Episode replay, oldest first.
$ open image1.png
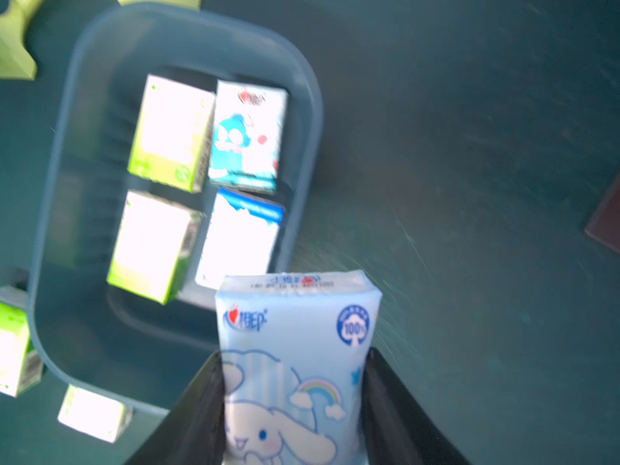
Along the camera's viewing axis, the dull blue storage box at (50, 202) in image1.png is 15.4 centimeters out.
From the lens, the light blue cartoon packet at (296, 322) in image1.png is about 7.5 centimeters away.
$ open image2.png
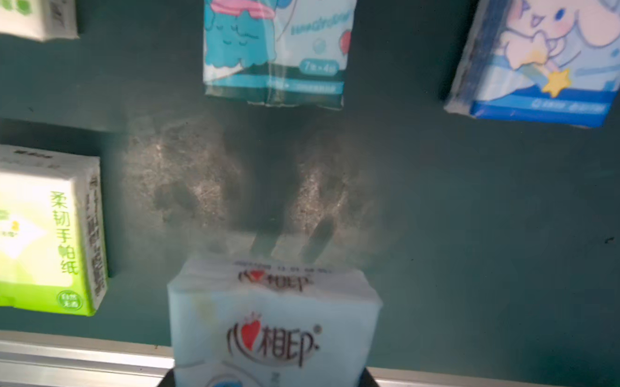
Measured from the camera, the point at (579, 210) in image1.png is 23.9 centimeters away.
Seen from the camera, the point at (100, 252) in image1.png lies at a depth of 20.1 centimeters.
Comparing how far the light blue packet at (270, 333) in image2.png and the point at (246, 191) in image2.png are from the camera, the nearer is the light blue packet at (270, 333) in image2.png.
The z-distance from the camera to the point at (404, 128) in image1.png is 22.5 centimeters.
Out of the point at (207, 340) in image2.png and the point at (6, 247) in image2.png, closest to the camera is the point at (207, 340) in image2.png.
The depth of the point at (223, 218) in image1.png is 19.7 centimeters.
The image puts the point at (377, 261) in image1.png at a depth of 23.5 centimeters.
